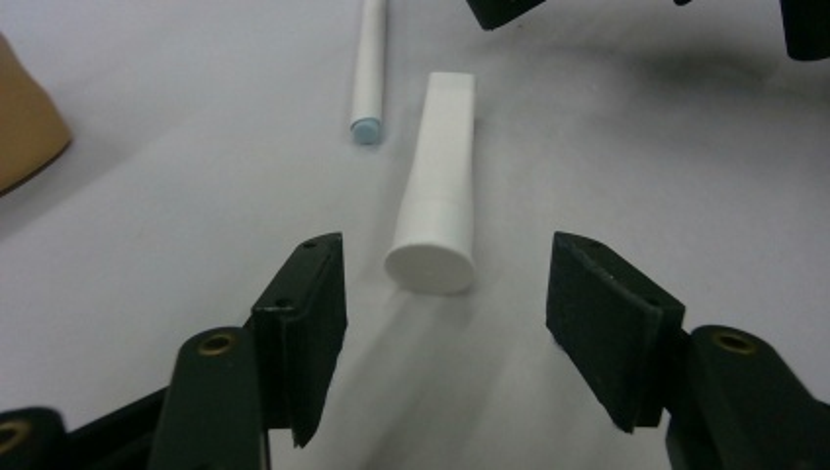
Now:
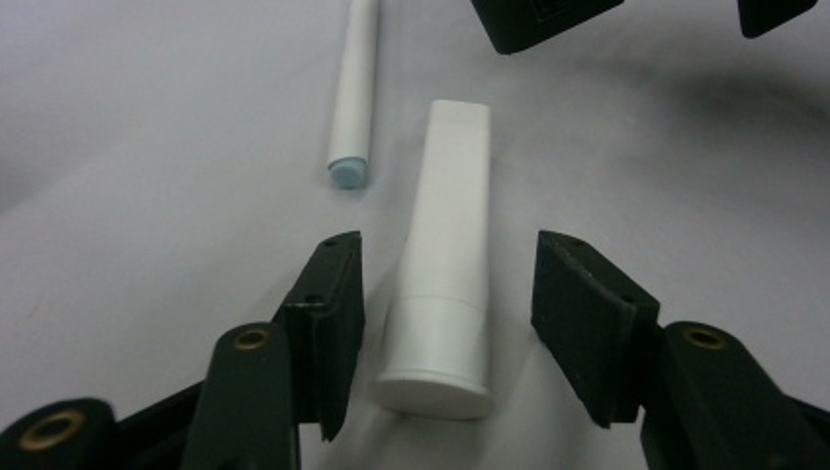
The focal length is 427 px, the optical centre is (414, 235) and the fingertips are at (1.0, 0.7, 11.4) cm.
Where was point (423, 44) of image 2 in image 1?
[425, 34]
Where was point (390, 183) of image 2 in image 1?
[400, 138]
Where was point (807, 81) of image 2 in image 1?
[748, 49]
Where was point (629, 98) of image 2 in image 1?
[595, 70]
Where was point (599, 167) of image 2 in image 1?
[570, 123]
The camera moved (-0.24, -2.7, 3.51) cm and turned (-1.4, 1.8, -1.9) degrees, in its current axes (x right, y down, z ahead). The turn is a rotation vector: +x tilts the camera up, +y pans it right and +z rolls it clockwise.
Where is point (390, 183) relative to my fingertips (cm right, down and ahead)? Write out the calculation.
In image 1: (400, 138)
Lens distortion: small
Without the rotation = (400, 138) rotated by (1.4, -1.8, 1.9) degrees = (390, 126)
Disparity in y = 126 - 183 = -57 px
Pixels from centre = 126 - 235 = -109 px
Depth = (focal length · move down - pixels from centre · move ahead) / disparity = (427 · (-2.7) - (-109) · 3.51) / (-57) = (-1152.9 - (-382.59)) / (-57) = -770.31 / (-57) = 13.5 cm
Right of the camera = (x - centre x) · depth / focal length = (390 - 414) · 13.5 / 427 = -0.8 cm
Down from the camera = (y - centre y) · depth / focal length = (183 - 235) · 13.5 / 427 = -1.6 cm
Offset = (right, down, depth) - fingertips = (-0.8, -1.6, 13.5) - (1.0, 0.7, 11.4) = (-1.8, -2.3, 2.1) cm
Is that point where the fingertips would close? no
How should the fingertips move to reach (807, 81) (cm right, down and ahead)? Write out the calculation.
In image 1: (748, 49)
Lens distortion: small
Without the rotation = (748, 49) rotated by (1.4, -1.8, 1.9) degrees = (736, 52)
Disparity in x = 736 - 807 = -71 px
Pixels from centre = 736 - 414 = 322 px
Depth = (focal length · move right - pixels from centre · move ahead) / disparity = (427 · (-0.24) - 322 · 3.51) / (-71) = (-102.48 - 1130.22) / (-71) = -1232.7 / (-71) = 17.4 cm
Right of the camera ≈ 16.2 cm
Down from the camera ≈ -6.3 cm
Offset = (right, down, depth) - fingertips = (16.2, -6.3, 17.4) - (1.0, 0.7, 11.4) = (15.2, -7.0, 6.0) cm
Is that point where the fingertips would close? no
